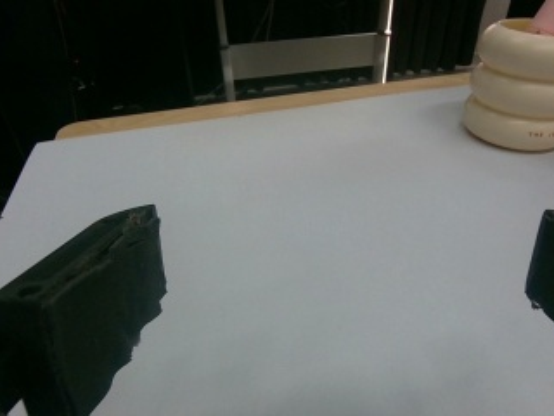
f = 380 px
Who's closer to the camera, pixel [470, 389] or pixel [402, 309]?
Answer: pixel [470, 389]
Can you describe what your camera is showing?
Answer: I see a white table surface with a wooden edge, a cream ringed object at the far right, and my dark gripper fingers on either side.
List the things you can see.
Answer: Gripper fingers, tabletop, cream ringed object, metal frame
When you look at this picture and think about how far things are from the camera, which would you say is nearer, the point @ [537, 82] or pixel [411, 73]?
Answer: the point @ [537, 82]
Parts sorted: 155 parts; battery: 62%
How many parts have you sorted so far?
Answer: 155 parts
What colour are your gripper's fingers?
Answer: Very dark, nearly black
